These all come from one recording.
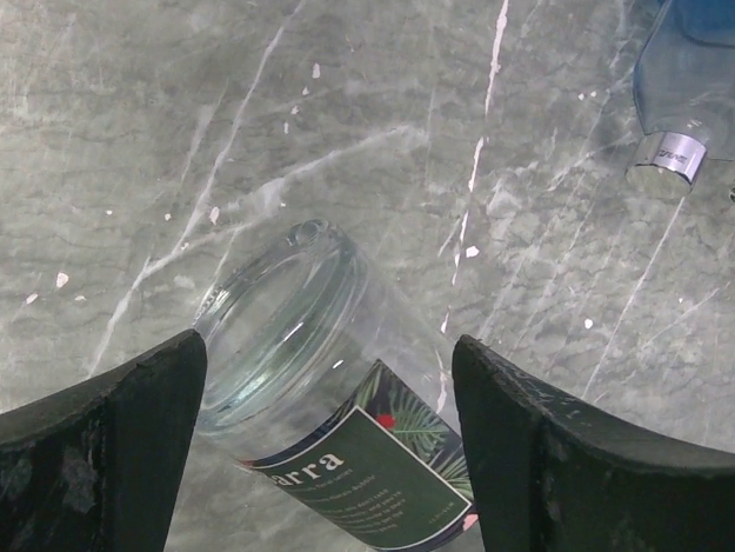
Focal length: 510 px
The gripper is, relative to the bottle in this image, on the left.
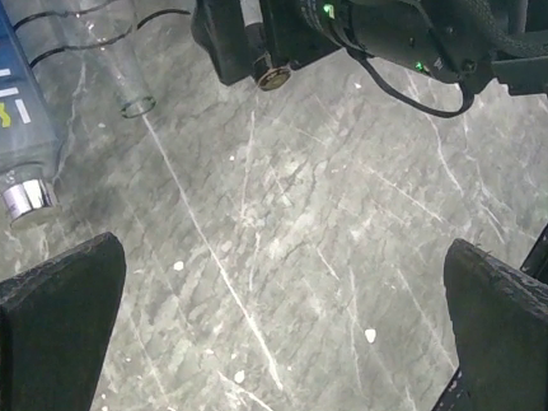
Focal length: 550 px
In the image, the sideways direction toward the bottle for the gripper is left.
